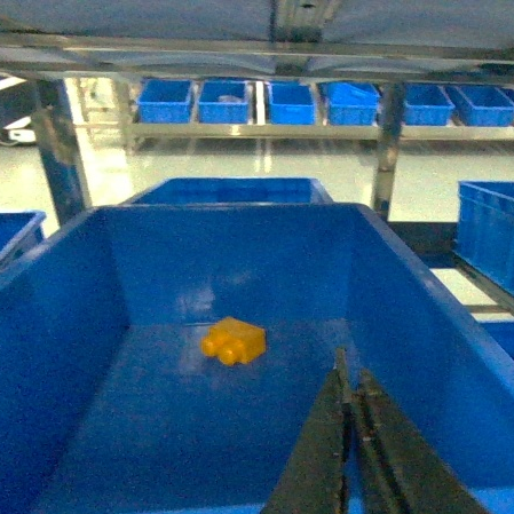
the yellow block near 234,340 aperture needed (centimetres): 7.2
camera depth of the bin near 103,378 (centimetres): 53.0
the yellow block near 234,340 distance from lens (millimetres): 558
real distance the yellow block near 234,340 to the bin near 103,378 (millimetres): 154
